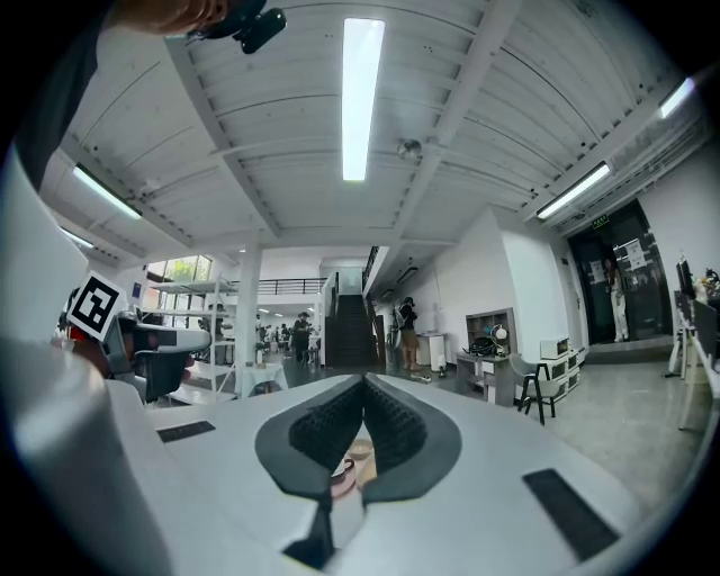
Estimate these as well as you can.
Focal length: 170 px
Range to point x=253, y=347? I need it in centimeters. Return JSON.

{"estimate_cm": 256.3}

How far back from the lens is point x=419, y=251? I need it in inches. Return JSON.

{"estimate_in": 161.1}

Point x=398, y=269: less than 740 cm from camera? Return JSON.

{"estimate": true}

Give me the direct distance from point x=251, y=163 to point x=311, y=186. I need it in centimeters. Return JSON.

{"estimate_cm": 81.1}

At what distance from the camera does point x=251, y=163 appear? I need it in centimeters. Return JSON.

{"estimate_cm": 154.1}

